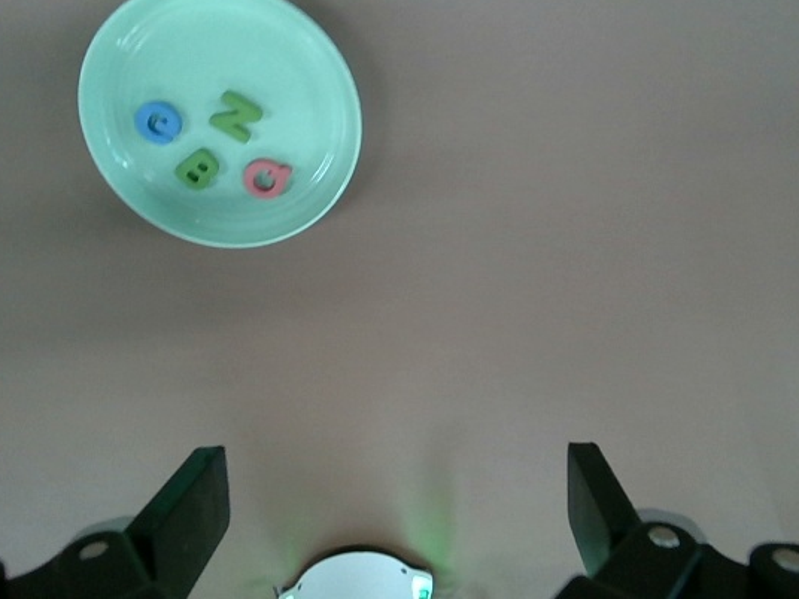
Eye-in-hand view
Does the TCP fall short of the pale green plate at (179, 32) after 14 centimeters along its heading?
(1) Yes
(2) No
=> (1)
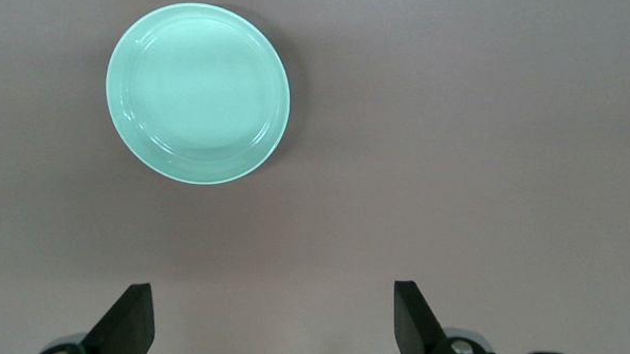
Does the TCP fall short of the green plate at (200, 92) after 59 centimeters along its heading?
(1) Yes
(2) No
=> (2)
